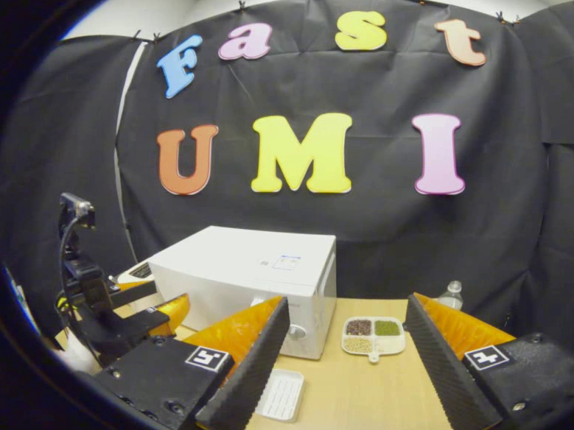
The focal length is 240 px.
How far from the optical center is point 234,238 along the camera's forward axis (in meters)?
0.663

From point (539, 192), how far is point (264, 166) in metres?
1.015

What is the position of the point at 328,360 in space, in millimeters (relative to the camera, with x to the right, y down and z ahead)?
(72, 383, 445)

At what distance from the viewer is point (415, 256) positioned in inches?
27.74

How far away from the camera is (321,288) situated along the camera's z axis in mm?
447

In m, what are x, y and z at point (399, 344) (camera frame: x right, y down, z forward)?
(0.250, 0.363, 0.445)

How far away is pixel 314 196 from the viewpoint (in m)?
0.793

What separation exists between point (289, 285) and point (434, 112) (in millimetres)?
711

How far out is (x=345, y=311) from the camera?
25.01 inches

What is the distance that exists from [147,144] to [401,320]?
129.5 cm

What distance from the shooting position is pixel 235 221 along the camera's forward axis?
3.001ft

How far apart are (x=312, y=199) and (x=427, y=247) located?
43.5cm

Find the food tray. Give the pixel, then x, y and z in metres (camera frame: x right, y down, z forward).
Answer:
(373, 334), at (0.203, 0.353, 0.504)

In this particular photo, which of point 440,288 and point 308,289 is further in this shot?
point 440,288

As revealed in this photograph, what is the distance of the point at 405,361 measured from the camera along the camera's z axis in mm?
388

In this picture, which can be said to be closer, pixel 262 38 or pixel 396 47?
pixel 396 47

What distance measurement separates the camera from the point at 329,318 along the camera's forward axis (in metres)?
0.546

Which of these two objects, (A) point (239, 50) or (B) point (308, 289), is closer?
(B) point (308, 289)
